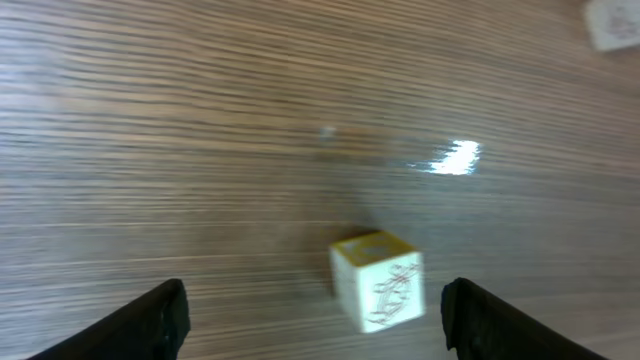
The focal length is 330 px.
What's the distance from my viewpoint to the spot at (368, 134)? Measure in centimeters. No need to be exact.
15 cm

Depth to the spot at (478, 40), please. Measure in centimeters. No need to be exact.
16 cm

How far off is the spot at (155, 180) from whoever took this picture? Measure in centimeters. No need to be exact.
13 cm

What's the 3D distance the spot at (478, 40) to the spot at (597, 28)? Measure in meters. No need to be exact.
0.08 m

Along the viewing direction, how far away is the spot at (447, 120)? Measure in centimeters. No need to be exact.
17 cm

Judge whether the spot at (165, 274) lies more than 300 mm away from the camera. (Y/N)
N

